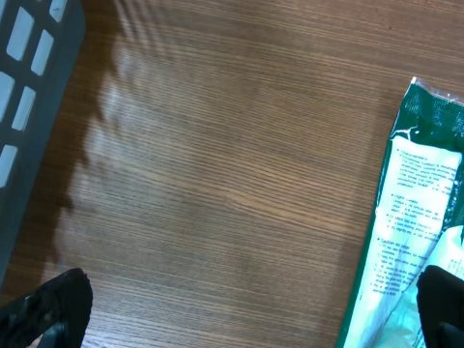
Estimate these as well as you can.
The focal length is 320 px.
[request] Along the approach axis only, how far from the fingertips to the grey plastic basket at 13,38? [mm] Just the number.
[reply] 109
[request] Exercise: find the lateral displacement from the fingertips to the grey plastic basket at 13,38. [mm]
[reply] left by 128
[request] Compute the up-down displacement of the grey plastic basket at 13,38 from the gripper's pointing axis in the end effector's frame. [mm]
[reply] up by 65
